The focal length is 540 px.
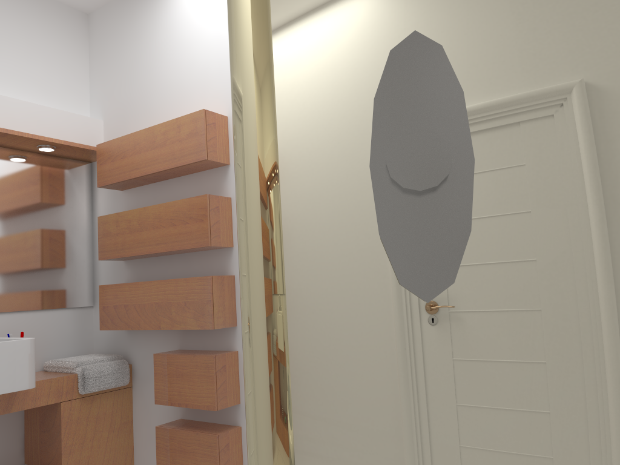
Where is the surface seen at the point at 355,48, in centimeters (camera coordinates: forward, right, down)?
(23, 2, -8)

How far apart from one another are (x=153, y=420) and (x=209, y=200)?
127cm

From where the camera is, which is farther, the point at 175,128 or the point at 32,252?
the point at 32,252

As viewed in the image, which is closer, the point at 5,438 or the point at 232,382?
the point at 232,382

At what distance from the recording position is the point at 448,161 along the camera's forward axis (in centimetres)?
20

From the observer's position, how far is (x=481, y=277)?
0.21 metres

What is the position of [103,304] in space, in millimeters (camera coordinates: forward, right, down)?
(2922, -1125, 394)

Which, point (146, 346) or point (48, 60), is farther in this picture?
point (48, 60)

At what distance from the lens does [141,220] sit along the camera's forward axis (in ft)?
9.08

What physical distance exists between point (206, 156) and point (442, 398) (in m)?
2.42

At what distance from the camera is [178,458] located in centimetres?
253

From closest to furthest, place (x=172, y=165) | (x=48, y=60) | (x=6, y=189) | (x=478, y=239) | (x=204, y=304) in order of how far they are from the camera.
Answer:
1. (x=478, y=239)
2. (x=204, y=304)
3. (x=172, y=165)
4. (x=6, y=189)
5. (x=48, y=60)

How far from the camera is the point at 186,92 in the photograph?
2.86 metres

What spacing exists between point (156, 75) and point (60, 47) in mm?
733

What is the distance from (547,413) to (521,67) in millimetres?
135

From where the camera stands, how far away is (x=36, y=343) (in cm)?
295

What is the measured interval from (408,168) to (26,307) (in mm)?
3163

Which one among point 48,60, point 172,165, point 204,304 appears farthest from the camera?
point 48,60

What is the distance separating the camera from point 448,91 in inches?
8.4

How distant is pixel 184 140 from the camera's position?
2.61 m

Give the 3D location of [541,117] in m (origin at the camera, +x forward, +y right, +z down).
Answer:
(0.21, 0.09, -0.05)

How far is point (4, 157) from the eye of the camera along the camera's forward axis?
290 cm

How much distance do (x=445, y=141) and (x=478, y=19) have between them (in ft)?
0.19
